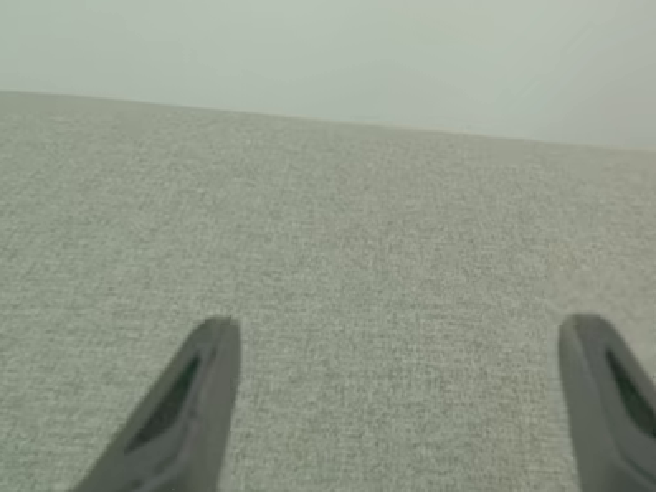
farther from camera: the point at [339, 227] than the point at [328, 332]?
Yes.
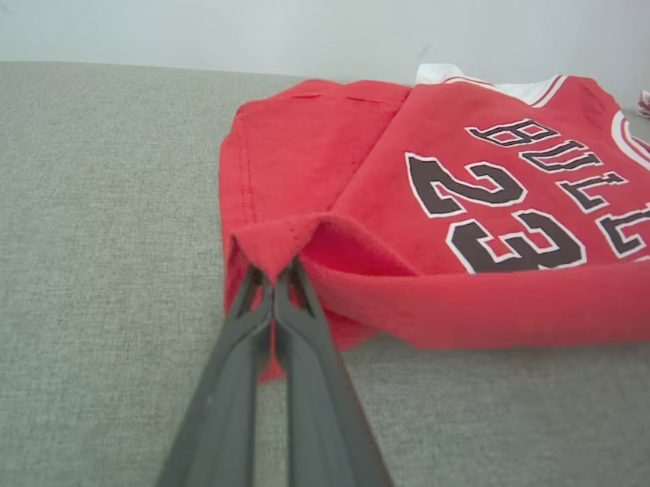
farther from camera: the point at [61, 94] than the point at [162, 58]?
No.
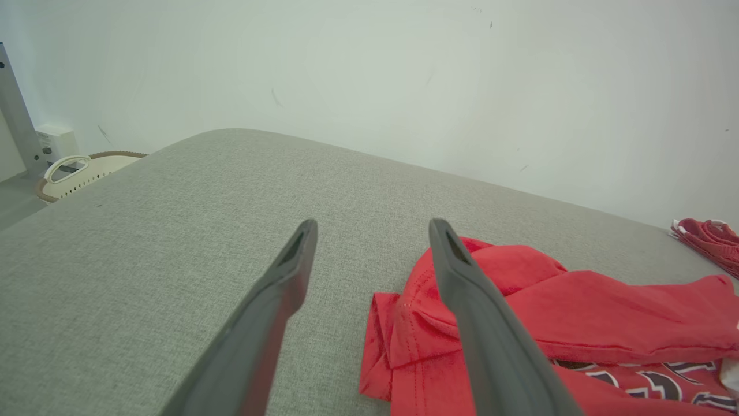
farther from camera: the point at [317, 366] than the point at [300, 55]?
No.
